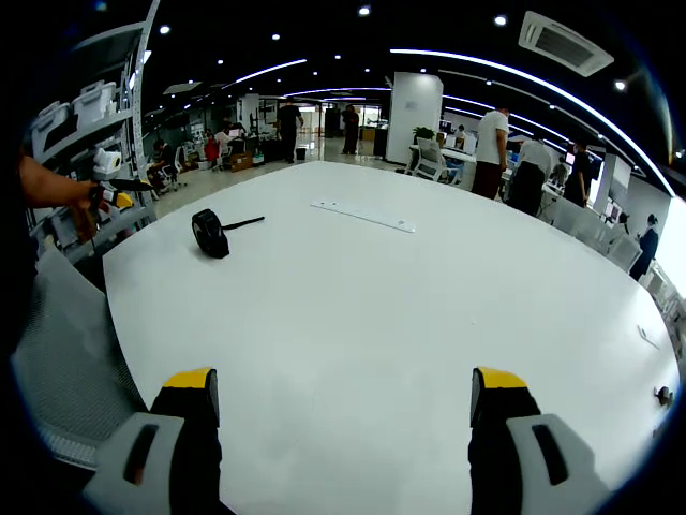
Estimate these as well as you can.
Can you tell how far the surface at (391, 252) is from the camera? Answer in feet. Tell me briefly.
The surface at (391, 252) sits about 1.4 ft away.
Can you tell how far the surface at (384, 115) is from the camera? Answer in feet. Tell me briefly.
The surface at (384, 115) sits about 17.0 ft away.
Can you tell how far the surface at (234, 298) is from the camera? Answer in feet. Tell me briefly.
The surface at (234, 298) sits about 1.0 ft away.
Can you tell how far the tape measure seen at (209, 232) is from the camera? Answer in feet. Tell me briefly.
The tape measure seen at (209, 232) sits about 1.2 ft away.
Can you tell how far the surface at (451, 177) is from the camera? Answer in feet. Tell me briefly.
The surface at (451, 177) sits about 8.7 ft away.
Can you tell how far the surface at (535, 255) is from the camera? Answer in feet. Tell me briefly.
The surface at (535, 255) sits about 1.6 ft away.
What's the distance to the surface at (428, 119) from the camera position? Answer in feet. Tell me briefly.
14.4 ft or so.
